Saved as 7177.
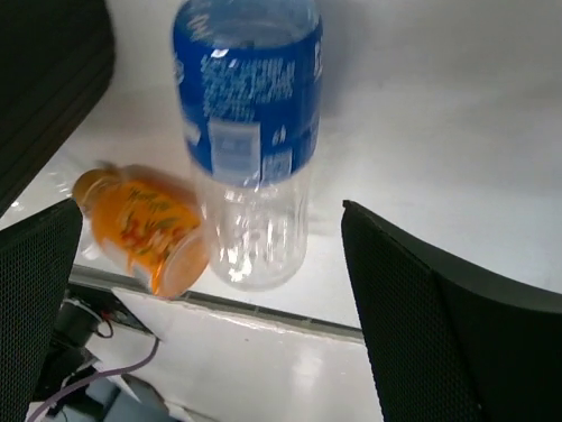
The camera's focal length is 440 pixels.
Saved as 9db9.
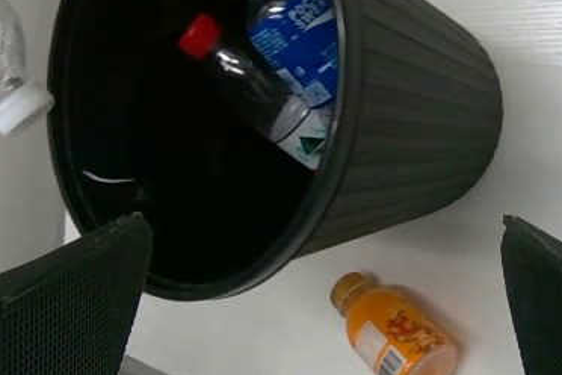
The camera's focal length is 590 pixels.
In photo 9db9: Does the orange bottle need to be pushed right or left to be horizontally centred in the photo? left
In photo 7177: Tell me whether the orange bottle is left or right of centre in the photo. left
